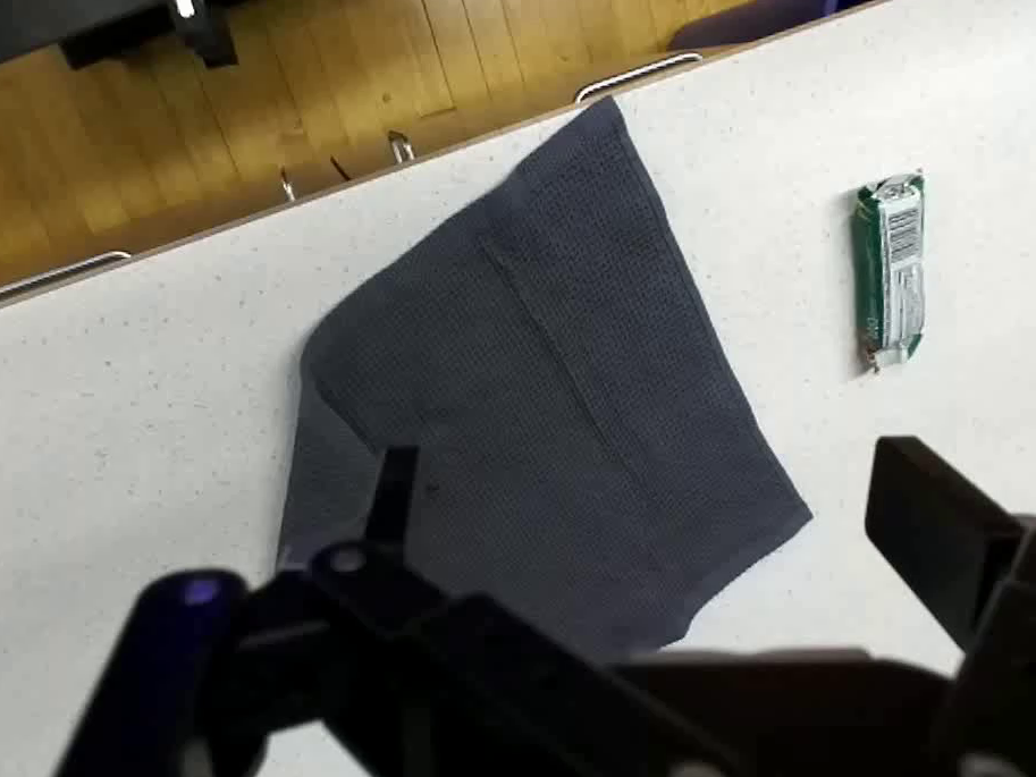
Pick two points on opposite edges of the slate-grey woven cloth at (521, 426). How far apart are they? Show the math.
Physical size ≈ 31.0 cm
Edges: (281, 541), (715, 335)
Size in pixels = sqrt((715 - 281)^2 + (541 - 335)^2) = 480 px
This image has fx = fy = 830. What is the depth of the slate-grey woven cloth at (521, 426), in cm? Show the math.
Depth = focal length * physical size / size in pixels = 830 * 31.0 / 480 = 53.6 cm
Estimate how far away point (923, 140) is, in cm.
54.5
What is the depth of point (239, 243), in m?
0.47
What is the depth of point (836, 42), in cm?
51.1
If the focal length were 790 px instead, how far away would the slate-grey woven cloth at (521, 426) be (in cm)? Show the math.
Depth = focal length * physical size / size in pixels = 790 * 31.0 / 480 = 51.0 cm
